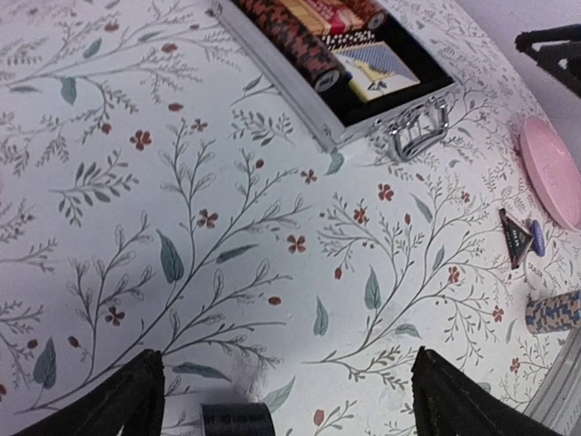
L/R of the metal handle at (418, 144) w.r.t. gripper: Right
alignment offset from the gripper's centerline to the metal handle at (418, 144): 124 mm to the right; 29 mm up
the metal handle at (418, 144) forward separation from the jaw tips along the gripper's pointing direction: 213 mm
